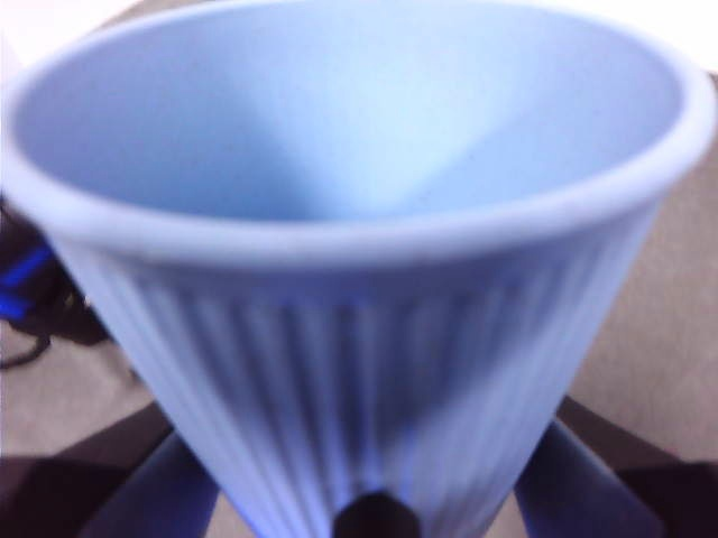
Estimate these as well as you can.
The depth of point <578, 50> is 8.4 cm.
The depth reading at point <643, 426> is 38.1 cm.
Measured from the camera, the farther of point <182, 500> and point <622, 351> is point <622, 351>.
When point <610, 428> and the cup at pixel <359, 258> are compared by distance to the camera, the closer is the cup at pixel <359, 258>.
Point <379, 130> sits 11.1 cm from the camera.
